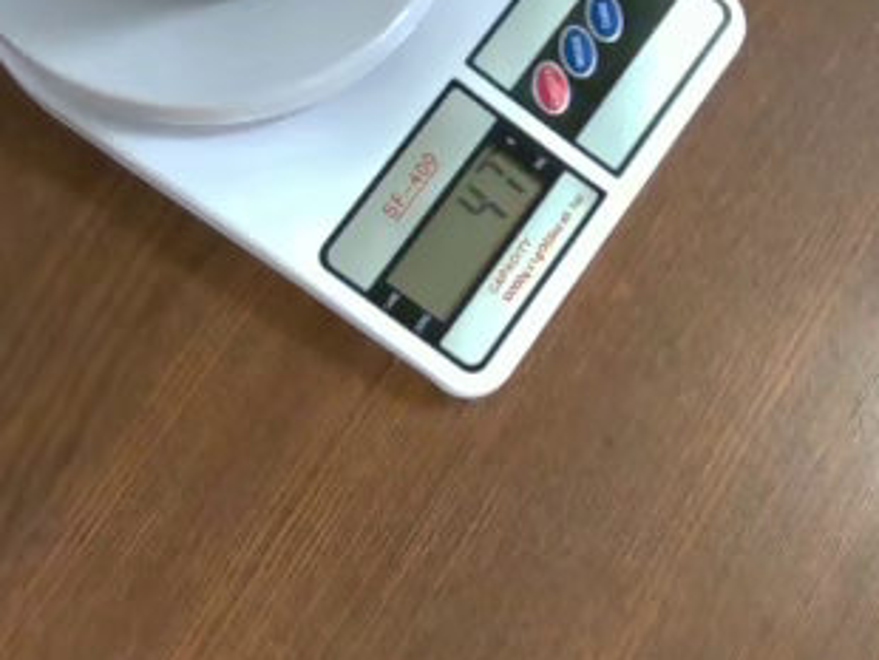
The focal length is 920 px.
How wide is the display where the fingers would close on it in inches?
0.8 inches.
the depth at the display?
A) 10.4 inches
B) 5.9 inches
A
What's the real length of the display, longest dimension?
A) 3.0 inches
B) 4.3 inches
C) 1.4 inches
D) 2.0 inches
D
